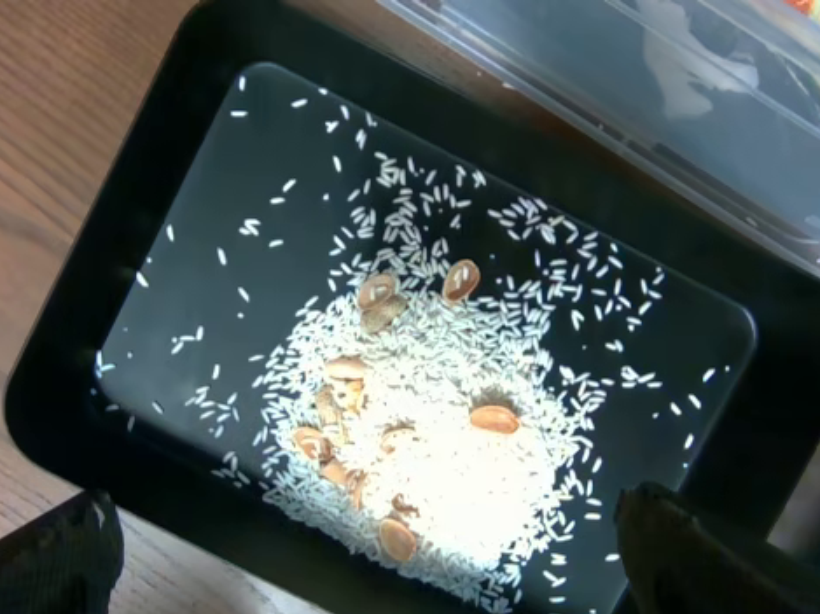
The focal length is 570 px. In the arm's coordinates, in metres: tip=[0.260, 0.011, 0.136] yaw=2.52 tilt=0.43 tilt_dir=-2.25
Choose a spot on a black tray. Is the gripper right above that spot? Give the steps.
Black tray: at (238, 34)
Going straight down, the gripper lands at: (352, 389)
Error right in the image ≈ -0.046 m
Error up in the image ≈ 0.140 m
Image right, in the arm's axes = (cos(yaw), sin(yaw)) = (cos(2.52), sin(2.52)) = (-0.813, 0.582)
Image up, in the arm's axes = (-sin(yaw), cos(yaw)) = (-0.582, -0.813)
Move = error right · image right + error up · image up = -0.046 · (-0.813, 0.582) + 0.140 · (-0.582, -0.813) = (-0.044, -0.141) m
New position = tip + move = (0.260, 0.011) + (-0.044, -0.141) = (0.216, -0.130) m
Distance to move = √((-0.044)² + (-0.141)²) = 0.148 m
Lined up (within 0.02 m)? 0.148 ≥ 0.02, so no
